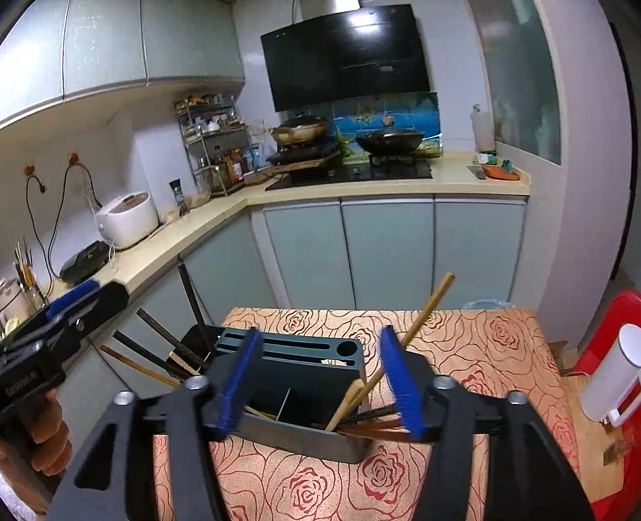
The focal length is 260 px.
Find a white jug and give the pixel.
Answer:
[621, 372]

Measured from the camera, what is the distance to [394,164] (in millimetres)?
1165

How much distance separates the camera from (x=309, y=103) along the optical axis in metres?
1.226

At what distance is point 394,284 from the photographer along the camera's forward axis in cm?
112.3

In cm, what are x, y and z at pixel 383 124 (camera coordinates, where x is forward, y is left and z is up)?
(105.7, -28.8, 62.5)

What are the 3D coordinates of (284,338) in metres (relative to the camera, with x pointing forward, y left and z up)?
(0.250, 0.036, -0.077)

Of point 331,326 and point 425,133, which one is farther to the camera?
point 425,133

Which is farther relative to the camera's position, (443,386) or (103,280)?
(103,280)

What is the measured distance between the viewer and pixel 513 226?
799 millimetres

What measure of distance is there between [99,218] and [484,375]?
135.7 centimetres

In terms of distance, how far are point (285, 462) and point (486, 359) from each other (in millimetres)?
337

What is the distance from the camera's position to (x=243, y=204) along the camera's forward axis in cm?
111.8

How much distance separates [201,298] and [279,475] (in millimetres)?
777

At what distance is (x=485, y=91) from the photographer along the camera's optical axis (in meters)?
0.957

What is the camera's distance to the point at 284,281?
1333 millimetres

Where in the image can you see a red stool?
(601, 339)

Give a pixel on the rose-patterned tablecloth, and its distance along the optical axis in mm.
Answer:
(472, 342), 371 mm

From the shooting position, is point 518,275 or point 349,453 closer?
point 349,453

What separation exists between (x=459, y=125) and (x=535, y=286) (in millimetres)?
929

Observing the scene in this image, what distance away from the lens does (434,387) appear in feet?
0.226
